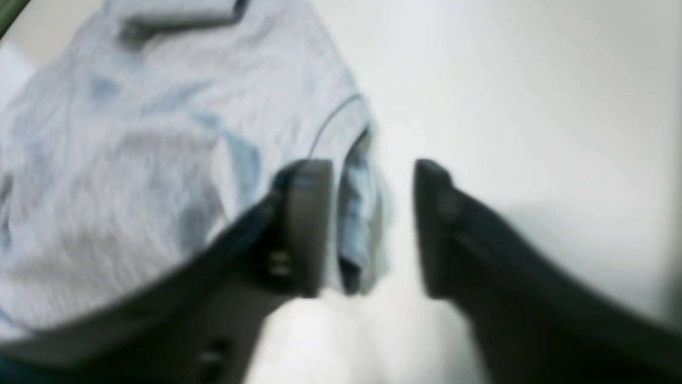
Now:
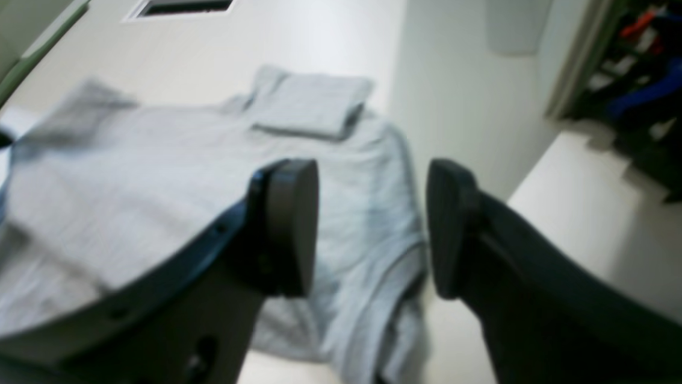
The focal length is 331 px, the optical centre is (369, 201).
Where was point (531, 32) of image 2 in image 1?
out of view
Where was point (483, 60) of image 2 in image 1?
out of view
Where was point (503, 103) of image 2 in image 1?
out of view
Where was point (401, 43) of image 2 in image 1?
[674, 37]
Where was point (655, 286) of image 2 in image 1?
out of view
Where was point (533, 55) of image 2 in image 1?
out of view
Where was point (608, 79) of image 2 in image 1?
out of view
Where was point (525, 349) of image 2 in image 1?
on the gripper
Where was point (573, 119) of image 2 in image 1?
out of view
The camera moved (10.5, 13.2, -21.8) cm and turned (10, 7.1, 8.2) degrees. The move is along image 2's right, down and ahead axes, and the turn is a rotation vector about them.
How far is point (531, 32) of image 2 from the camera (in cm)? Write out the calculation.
Same point in image 1: out of view, so can't triangulate
Depth by eye ≈ 43.0 cm
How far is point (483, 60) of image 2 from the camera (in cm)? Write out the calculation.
Same point in image 1: out of view, so can't triangulate
Depth by eye ≈ 42.0 cm
